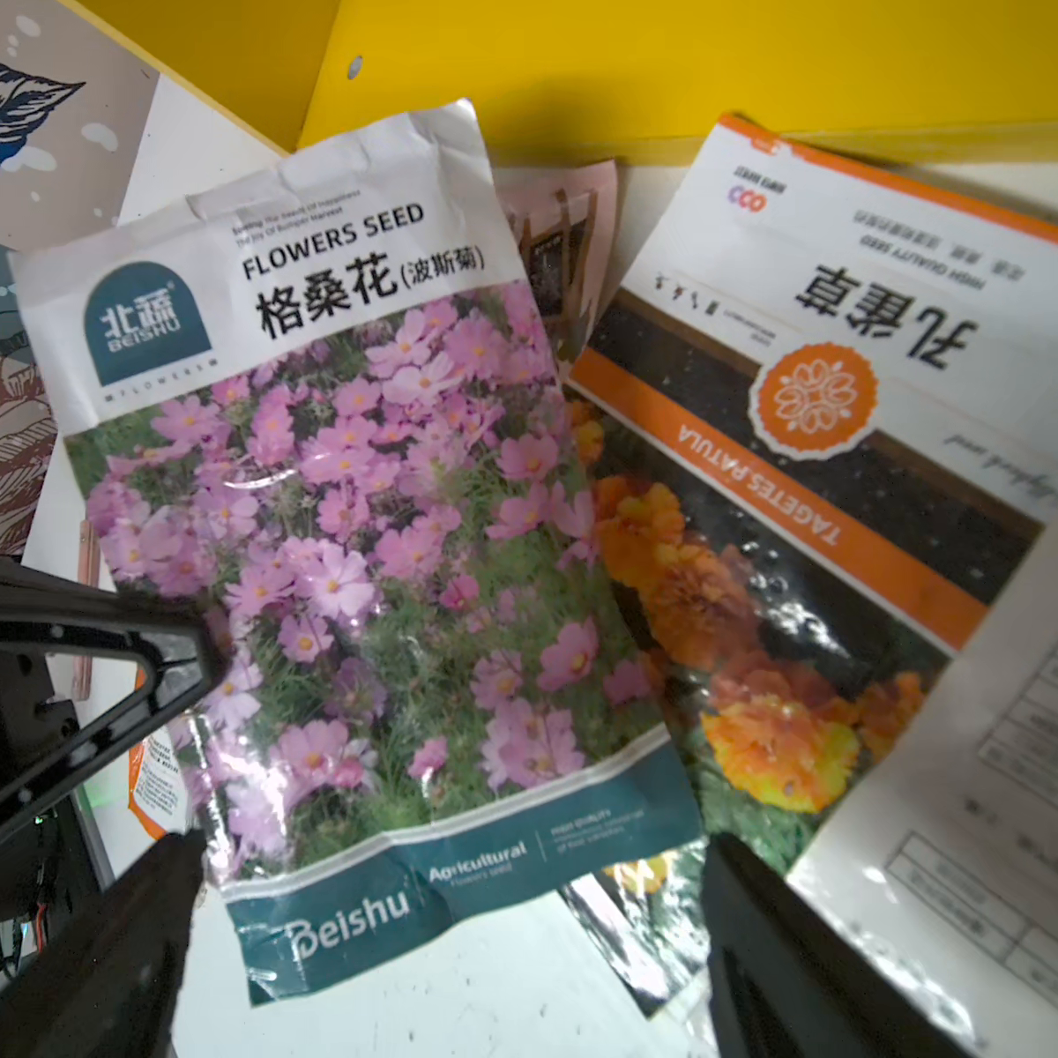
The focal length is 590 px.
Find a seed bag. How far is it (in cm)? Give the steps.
Location: (294, 354)
Opposite edges: (236, 183), (482, 911)
Apparent span = √((482 − 236)² + (911 − 183)²) = 768 px
Physical span ≈ 16.7 cm
Depth = focal length × physical span / apparent span = 590 × 16.7 / 768 = 12.8 cm
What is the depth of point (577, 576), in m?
0.137
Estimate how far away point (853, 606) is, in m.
0.125
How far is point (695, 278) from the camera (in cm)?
15.2
